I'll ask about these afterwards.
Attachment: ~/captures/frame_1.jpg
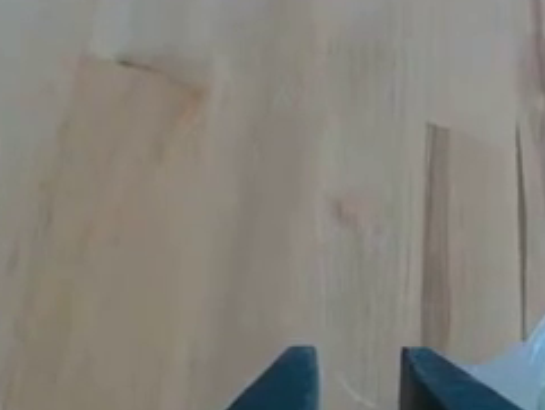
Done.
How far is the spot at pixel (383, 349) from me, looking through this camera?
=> approx. 252 mm
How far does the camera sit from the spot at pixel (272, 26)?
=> approx. 287 mm
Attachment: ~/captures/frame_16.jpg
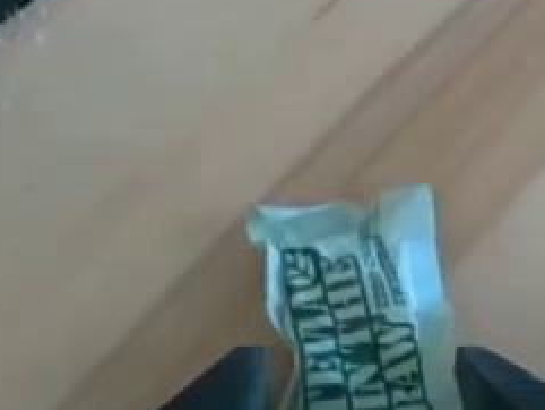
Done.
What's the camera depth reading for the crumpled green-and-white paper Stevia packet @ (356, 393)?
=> approx. 103 mm
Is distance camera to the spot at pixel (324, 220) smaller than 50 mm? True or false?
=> false
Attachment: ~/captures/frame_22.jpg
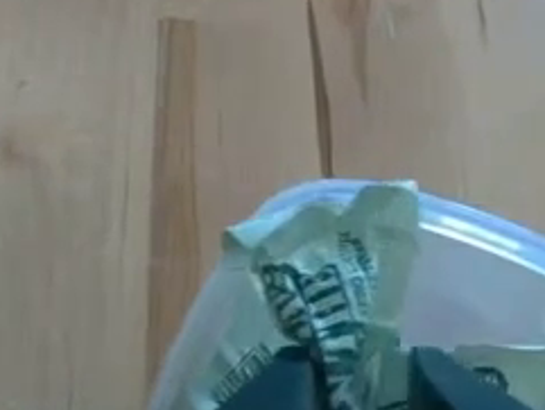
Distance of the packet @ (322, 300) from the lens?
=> approx. 109 mm
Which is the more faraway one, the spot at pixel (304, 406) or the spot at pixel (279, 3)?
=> the spot at pixel (279, 3)
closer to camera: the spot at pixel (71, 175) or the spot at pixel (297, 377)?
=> the spot at pixel (297, 377)
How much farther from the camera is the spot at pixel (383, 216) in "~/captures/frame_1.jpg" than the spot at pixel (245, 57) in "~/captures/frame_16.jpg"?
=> 129 mm
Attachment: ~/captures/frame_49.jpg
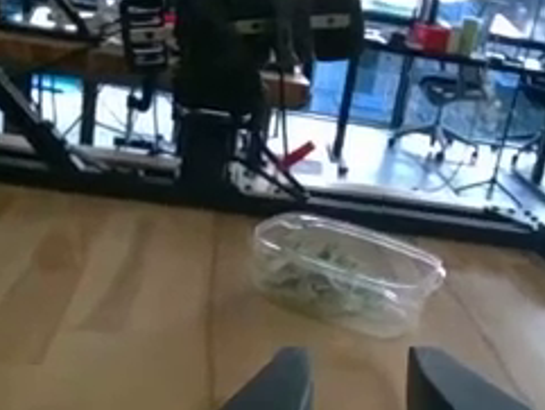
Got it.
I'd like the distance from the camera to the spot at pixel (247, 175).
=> approx. 785 mm
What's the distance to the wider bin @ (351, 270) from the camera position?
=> approx. 542 mm
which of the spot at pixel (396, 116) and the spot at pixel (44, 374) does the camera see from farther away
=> the spot at pixel (396, 116)
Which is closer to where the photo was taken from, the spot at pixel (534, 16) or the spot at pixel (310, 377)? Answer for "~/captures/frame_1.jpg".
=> the spot at pixel (310, 377)
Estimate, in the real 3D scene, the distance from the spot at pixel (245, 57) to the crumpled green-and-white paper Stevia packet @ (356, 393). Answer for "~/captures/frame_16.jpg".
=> approx. 70 mm
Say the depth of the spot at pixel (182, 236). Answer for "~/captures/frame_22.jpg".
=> approx. 179 mm
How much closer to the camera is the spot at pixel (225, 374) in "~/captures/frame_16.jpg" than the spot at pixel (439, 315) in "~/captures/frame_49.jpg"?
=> 493 mm
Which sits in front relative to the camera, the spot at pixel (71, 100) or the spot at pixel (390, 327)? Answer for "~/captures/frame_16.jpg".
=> the spot at pixel (390, 327)
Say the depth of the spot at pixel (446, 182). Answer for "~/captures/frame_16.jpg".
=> approx. 128 mm
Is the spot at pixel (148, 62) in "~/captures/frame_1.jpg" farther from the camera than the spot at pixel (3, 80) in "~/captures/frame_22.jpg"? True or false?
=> true
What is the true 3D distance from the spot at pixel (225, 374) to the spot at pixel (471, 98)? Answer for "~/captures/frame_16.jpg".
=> approx. 73 mm
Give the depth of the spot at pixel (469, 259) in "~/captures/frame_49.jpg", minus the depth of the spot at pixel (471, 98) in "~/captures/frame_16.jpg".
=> 593 mm
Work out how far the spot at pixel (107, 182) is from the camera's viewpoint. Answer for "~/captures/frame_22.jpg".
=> approx. 184 mm
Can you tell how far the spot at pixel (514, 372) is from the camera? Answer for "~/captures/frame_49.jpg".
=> approx. 509 mm
